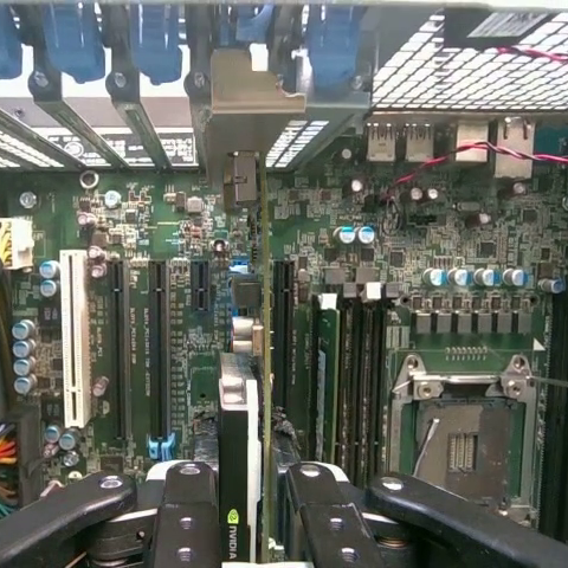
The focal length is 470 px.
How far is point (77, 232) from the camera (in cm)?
23.1
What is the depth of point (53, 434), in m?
0.232
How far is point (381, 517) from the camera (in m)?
0.094
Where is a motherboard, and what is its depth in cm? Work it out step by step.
Pixel: (414, 286)
Edges: (13, 291), (548, 339)
Span in pixels = √((548 - 13)² + (339 - 291)²) = 537 px
Actual span ≈ 27.4 cm
Depth = focal length × actual span / span in pixels = 470 × 27.4 / 537 = 24.0 cm
